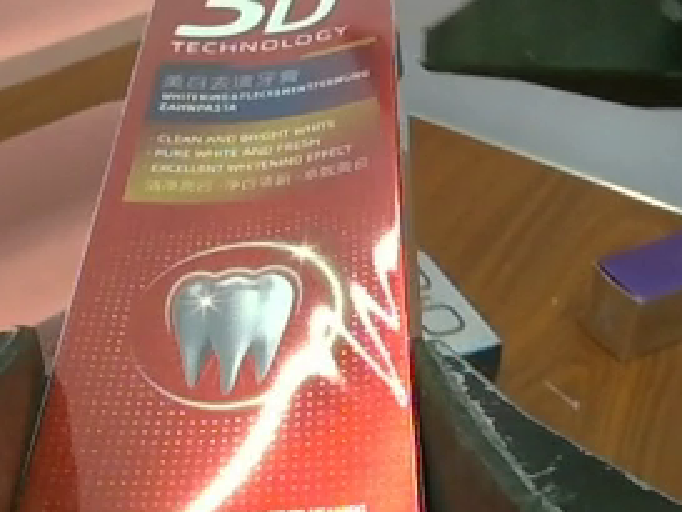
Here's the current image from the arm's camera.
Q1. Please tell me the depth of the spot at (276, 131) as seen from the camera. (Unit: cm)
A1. 18.3 centimetres

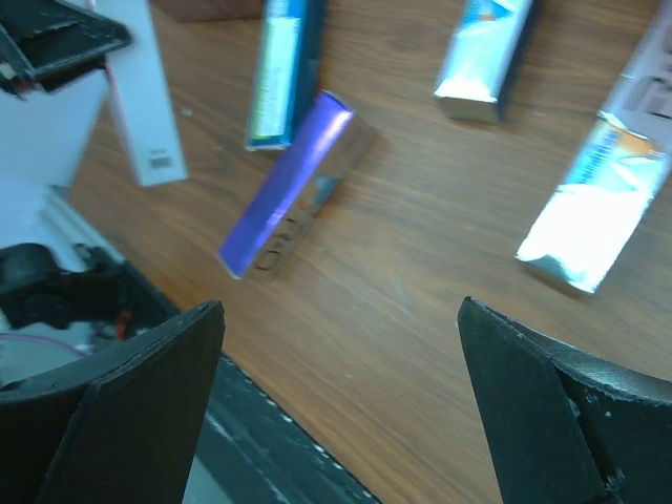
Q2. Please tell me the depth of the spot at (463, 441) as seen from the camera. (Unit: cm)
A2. 31.5 centimetres

